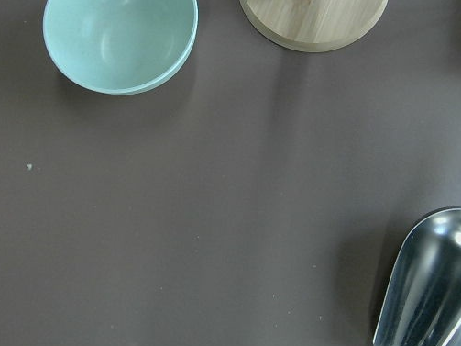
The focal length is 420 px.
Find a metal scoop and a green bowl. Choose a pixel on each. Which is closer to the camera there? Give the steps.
Metal scoop: at (454, 278), depth ~ 34.1 cm
Green bowl: at (121, 19), depth ~ 41.2 cm
Compare the depths: 34.1 < 41.2
Answer: metal scoop
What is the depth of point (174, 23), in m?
0.396
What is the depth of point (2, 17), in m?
0.430
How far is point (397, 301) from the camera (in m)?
0.346
